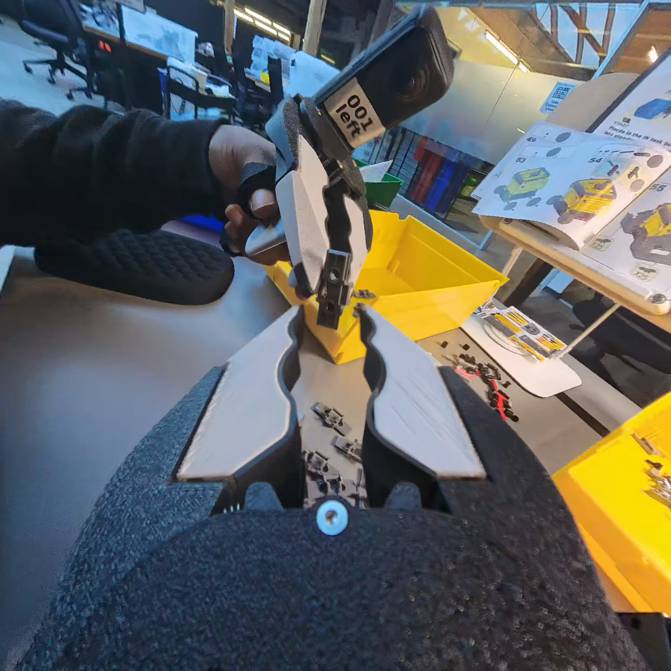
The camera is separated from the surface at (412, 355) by 3.9 in.
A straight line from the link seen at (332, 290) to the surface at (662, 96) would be 20.6 in long.
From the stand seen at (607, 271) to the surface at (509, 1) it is 201.5 in.
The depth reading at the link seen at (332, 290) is 5.3 in.
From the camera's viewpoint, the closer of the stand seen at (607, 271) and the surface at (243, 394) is the surface at (243, 394).
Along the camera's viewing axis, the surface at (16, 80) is 115.4 in out.
